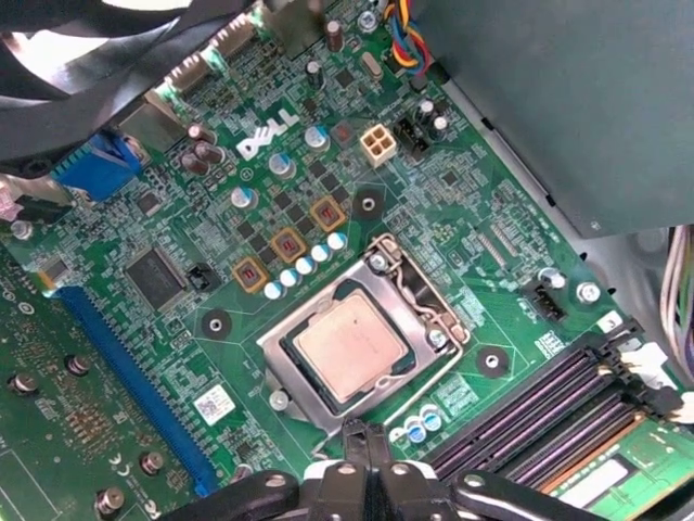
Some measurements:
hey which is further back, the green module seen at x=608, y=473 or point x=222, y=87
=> Point x=222, y=87, it's more distant.
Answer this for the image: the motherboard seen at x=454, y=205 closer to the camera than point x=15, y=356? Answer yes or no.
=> No.
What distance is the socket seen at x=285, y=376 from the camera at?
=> 0.162 m.
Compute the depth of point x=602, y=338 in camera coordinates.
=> Maybe 0.149 m.
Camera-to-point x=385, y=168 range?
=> It's about 0.166 m away.
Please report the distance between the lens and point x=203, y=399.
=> Looks like 0.168 m.
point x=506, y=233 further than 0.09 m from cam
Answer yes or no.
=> Yes.
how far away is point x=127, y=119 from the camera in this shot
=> Point x=127, y=119 sits about 0.140 m away.
